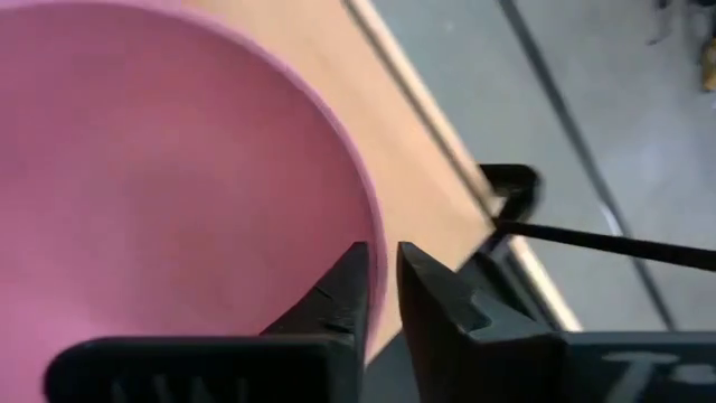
Is the black post at pixel (510, 183) located at the right of the gripper, in this picture? (Y/N)
Y

if the hand moves 7 cm straight ahead, does it still fall short of the black post at pixel (510, 183)
(Y/N)
Y

